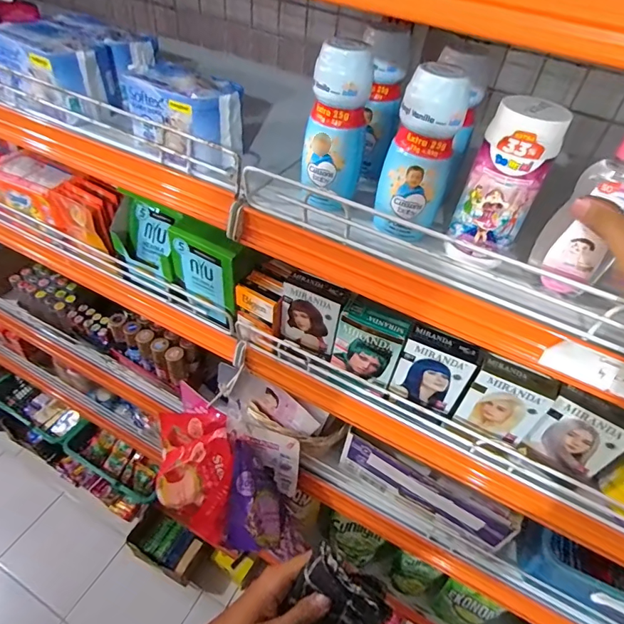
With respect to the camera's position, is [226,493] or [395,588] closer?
[226,493]

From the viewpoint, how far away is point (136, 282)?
0.594 m

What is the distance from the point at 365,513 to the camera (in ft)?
2.044

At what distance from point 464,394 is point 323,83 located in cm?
31.1

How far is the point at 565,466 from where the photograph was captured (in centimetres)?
41.9

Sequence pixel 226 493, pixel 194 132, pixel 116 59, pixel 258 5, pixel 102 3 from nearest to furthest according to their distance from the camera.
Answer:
1. pixel 194 132
2. pixel 116 59
3. pixel 226 493
4. pixel 258 5
5. pixel 102 3

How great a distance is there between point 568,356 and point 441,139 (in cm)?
18.7

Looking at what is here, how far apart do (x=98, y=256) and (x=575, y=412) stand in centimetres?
59.5

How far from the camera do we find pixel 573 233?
30.6cm

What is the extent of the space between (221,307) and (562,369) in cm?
37.0

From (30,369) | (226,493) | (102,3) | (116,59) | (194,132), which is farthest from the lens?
(30,369)

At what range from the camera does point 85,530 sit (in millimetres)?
1416

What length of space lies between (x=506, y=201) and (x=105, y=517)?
1.525m

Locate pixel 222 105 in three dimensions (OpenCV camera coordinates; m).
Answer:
(-0.081, -0.186, 0.389)

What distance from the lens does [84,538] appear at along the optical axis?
141.4 centimetres

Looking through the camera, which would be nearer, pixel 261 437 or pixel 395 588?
pixel 261 437

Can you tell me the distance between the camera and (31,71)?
0.441m

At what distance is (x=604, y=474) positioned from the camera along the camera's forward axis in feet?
1.395

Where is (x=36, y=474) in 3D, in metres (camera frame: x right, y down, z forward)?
(-0.959, 0.564, 1.500)

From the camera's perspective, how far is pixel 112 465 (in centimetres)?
115.7

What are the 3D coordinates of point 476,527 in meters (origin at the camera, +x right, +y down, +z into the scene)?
(0.198, 0.260, 0.519)

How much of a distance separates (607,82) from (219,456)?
686 mm

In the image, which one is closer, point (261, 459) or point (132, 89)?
point (132, 89)
